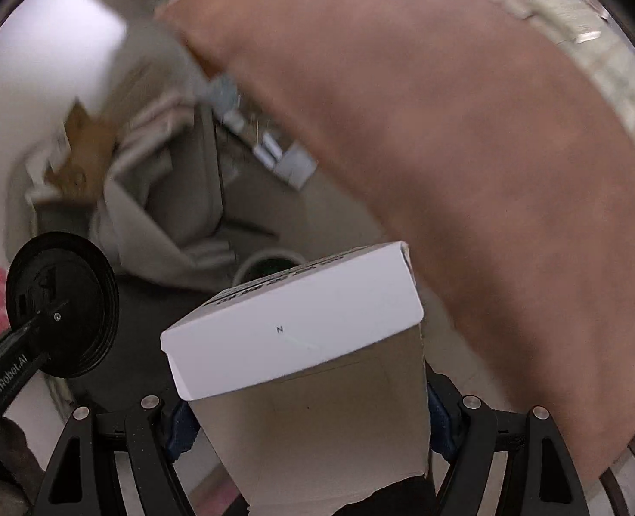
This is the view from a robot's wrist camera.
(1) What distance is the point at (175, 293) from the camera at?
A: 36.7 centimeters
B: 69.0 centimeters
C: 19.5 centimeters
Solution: B
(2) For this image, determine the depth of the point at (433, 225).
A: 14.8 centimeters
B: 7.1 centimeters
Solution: A
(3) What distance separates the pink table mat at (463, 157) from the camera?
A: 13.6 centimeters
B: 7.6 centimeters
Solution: A
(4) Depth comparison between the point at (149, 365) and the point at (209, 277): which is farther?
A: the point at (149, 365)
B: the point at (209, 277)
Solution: B
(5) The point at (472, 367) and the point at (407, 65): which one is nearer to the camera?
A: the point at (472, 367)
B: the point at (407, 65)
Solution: B
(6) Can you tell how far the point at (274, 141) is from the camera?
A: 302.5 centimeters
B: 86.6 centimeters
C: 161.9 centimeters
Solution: B
